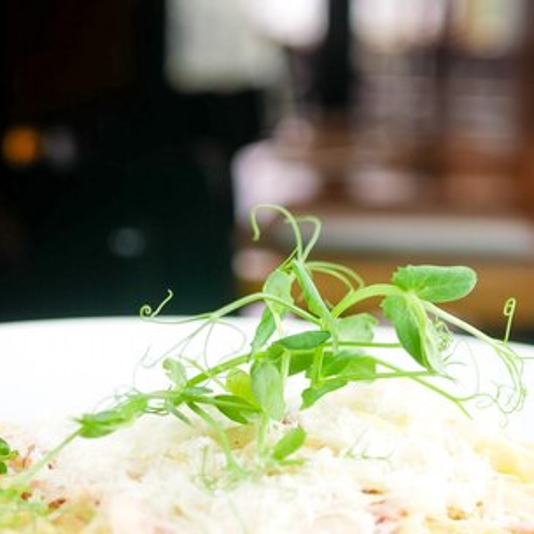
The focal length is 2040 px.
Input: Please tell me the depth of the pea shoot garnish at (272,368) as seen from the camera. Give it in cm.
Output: 44.7 centimetres
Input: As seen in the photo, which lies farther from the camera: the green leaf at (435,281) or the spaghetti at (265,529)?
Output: The green leaf
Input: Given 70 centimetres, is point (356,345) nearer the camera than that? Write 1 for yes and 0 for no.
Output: 1
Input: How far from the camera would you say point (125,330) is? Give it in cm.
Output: 57.6 centimetres
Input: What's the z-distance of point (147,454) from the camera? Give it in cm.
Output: 43.9 centimetres
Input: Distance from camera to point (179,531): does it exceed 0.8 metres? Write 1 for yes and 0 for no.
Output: 0
